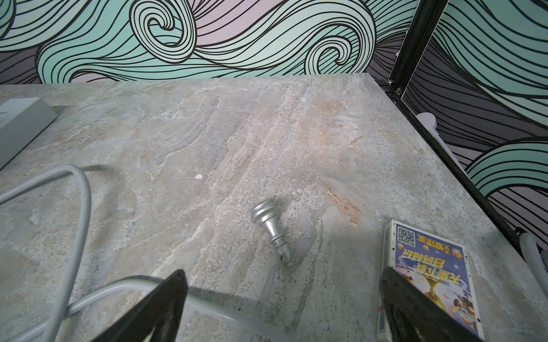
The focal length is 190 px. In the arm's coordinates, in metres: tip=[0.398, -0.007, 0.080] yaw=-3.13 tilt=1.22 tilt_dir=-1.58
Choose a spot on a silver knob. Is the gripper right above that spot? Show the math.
Silver knob: pixel (265, 210)
Where the gripper would land: (276, 309)
Error right in the picture ≈ -0.012 m
Error up in the picture ≈ 0.070 m
Picture right, in the arm's axes = (cos(yaw), sin(yaw)) = (cos(-3.13), sin(-3.13)) = (-1.000, -0.012)
Picture up, in the arm's axes = (-sin(yaw), cos(yaw)) = (0.012, -1.000)
Move = error right · picture right + error up · picture up = -0.012 · (-1.000, -0.012) + 0.070 · (0.012, -1.000) = (0.013, -0.070) m
New position = tip + move = (0.398, -0.007) + (0.013, -0.070) = (0.411, -0.077) m
Distance to move = √(0.013² + (-0.070)²) = 0.071 m
Lined up (within 0.02 m)? 0.071 ≥ 0.02, so no
